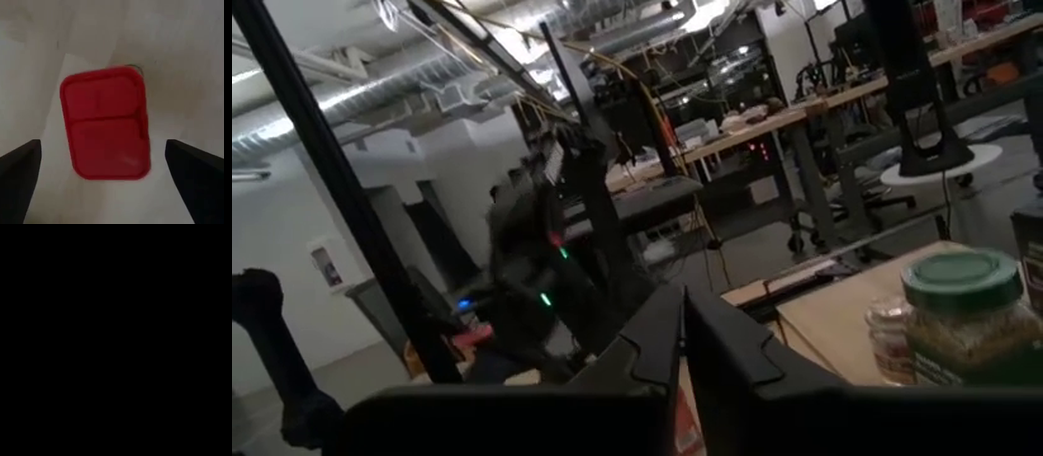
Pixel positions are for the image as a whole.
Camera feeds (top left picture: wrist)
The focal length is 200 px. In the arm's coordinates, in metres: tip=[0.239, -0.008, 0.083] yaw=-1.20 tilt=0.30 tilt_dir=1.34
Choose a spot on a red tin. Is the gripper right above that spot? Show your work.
Red tin: at (106, 123)
Spot straight below the gripper: (106, 143)
Gap right in the image ≈ -0.001 m
Gap up in the image ≈ 0.012 m
Image right, in the arm's axes = (cos(yaw), sin(yaw)) = (cos(-1.20), sin(-1.20)) = (0.362, -0.932)
Image up, in the arm's axes = (-sin(yaw), cos(yaw)) = (0.932, 0.362)
Move = gap right · image right + gap up · image up = -0.001 · (0.362, -0.932) + 0.012 · (0.932, 0.362) = (0.011, 0.005) m
New position = tip + move = (0.239, -0.008) + (0.011, 0.005) = (0.250, -0.003) m
Length of the move = √(0.011² + 0.005²) = 0.012 m
Lined up (within 0.02 m)? 0.012 < 0.02, so yes
